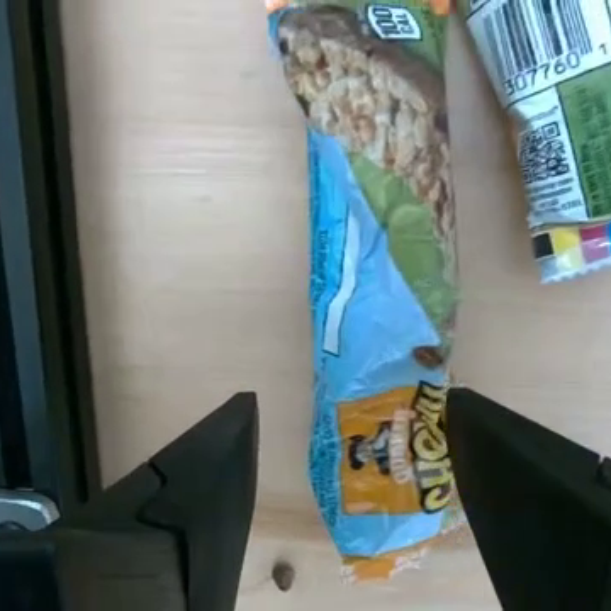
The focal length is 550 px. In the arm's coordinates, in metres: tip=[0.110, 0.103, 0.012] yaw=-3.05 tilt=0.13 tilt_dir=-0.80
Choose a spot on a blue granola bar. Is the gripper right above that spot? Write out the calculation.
Blue granola bar: pixel (382, 291)
Spot straight below the gripper: (349, 405)
Error right in the image ≈ 0.006 m
Error up in the image ≈ 0.023 m
Image right, in the arm's axes = (cos(yaw), sin(yaw)) = (cos(-3.05), sin(-3.05)) = (-0.996, -0.091)
Image up, in the arm's axes = (-sin(yaw), cos(yaw)) = (0.091, -0.996)
Move = error right × image right + error up × image up = 0.006 × (-0.996, -0.091) + 0.023 × (0.091, -0.996) = (-0.004, -0.023) m
New position = tip + move = (0.110, 0.103) + (-0.004, -0.023) = (0.106, 0.080) m
Length of the move = √((-0.004)² + (-0.023)²) = 0.023 m
Lined up (within 0.02 m)? 0.023 ≥ 0.02, so no
